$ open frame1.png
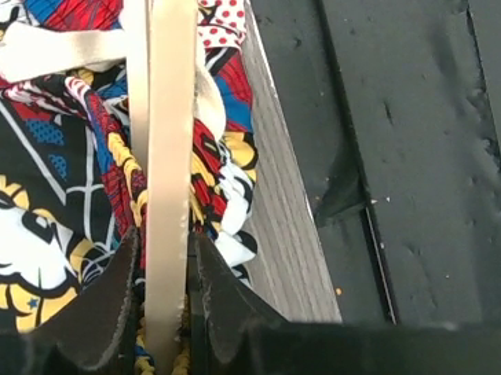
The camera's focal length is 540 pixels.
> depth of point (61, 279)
10.1 inches.
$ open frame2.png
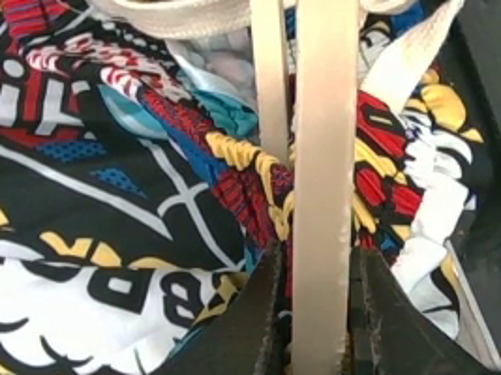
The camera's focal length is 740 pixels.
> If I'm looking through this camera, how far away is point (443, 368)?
3.3 inches.
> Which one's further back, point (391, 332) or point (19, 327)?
Point (19, 327).
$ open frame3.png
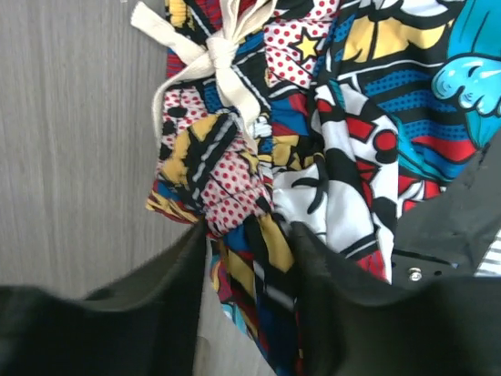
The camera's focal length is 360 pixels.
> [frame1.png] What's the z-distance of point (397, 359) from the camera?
1.4 inches.
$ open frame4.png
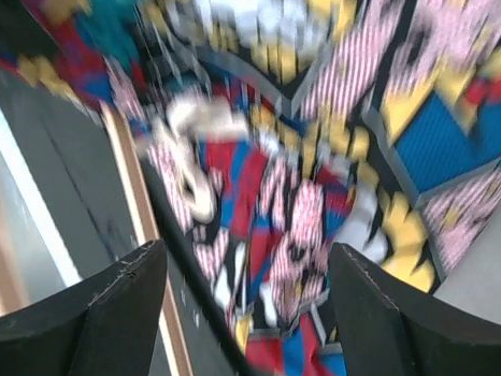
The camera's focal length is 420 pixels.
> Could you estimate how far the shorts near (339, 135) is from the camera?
12.4 inches.
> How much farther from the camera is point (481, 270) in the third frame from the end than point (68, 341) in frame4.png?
7.1 inches.
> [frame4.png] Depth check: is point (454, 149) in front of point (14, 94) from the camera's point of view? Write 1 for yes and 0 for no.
1
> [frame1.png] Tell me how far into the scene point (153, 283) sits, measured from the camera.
3.8 inches.
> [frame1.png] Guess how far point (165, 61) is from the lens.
3.2 inches.
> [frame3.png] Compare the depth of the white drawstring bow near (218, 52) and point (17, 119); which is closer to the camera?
The white drawstring bow near (218, 52).
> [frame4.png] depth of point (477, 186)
11.3 inches.
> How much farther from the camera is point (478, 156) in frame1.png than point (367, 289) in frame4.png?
6.3 inches.
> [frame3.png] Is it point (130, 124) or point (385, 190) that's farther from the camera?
Point (130, 124).
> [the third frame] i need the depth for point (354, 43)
7.9 inches.
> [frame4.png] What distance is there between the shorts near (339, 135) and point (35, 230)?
13.1 inches.
